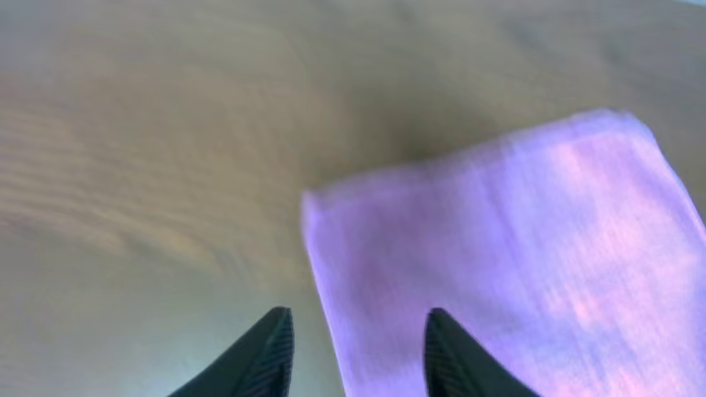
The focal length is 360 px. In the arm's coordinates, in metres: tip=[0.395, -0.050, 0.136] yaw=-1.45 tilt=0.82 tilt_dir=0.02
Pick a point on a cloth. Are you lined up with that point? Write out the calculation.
Cloth: at (533, 233)
Going straight down, the gripper lands at: (328, 330)
Error right in the image ~ 0.149 m
Error up in the image ~ 0.069 m
Image right, in the arm's axes = (cos(yaw), sin(yaw)) = (cos(-1.45), sin(-1.45)) = (0.121, -0.993)
Image up, in the arm's axes = (-sin(yaw), cos(yaw)) = (0.993, 0.121)
Move = error right * image right + error up * image up = 0.149 * (0.121, -0.993) + 0.069 * (0.993, 0.121) = (0.087, -0.140) m
Goal = tip + move = (0.395, -0.050) + (0.087, -0.140) = (0.482, -0.190) m
Distance to move = sqrt(0.087**2 + (-0.140)**2) = 0.165 m
Lined up (within 0.02 m)? 0.165 >= 0.02, so no
